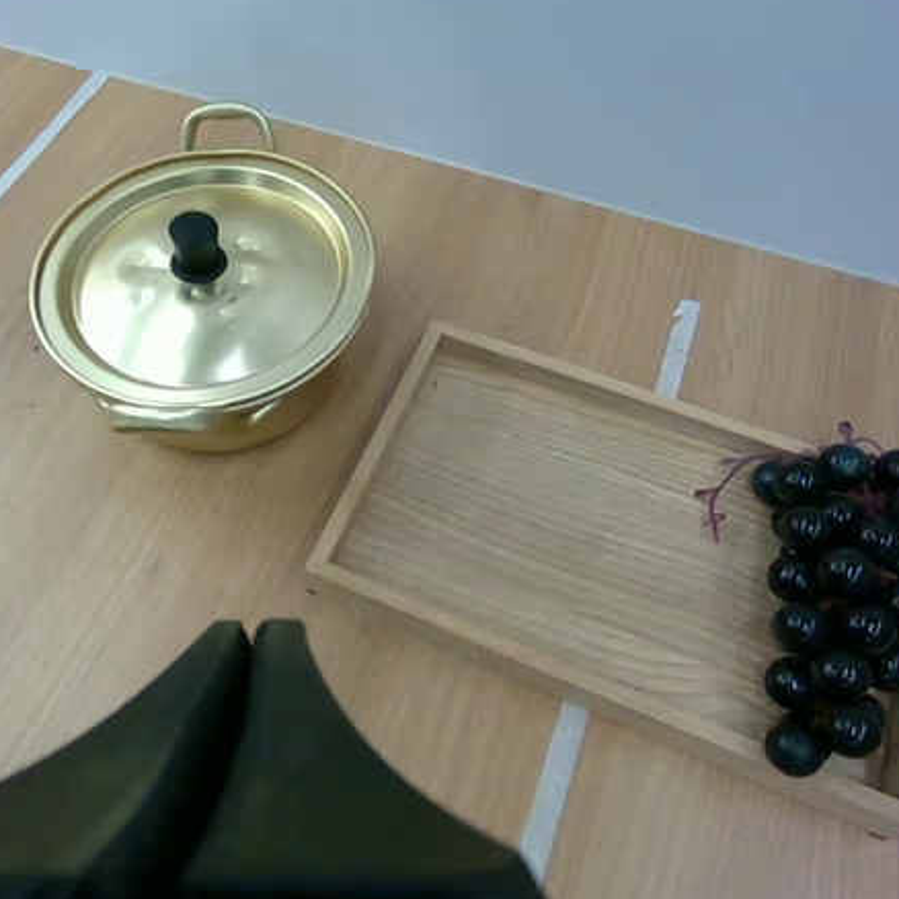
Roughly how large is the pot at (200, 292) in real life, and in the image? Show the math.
True size ≈ 16.7 cm
Edges: (115, 179), (314, 408)
Size in the image = √((314 - 115)² + (408 - 179)²) = 303 px
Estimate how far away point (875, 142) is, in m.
0.41
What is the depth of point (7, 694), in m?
0.36
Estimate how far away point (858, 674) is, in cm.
30.1
